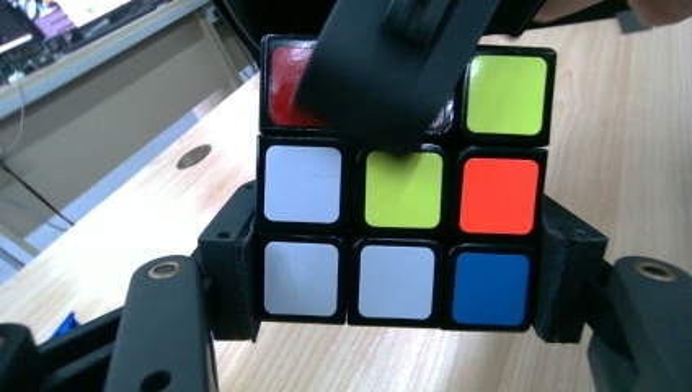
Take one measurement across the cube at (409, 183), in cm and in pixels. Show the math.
Actual span: about 6.3 cm
Endpoints: (257, 177), (543, 190)
Span in pixels = sqrt((543 - 257)^2 + (190 - 177)^2) = 286 px
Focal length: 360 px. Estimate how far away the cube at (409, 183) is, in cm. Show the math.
Depth = focal length * actual span / span in pixels = 360 * 6.3 / 286 = 7.9 cm
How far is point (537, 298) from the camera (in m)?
0.08
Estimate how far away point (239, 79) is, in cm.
188.6
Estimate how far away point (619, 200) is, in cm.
20.2
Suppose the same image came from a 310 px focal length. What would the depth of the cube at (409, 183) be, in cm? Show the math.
Depth = focal length * actual span / span in pixels = 310 * 6.3 / 286 = 6.8 cm
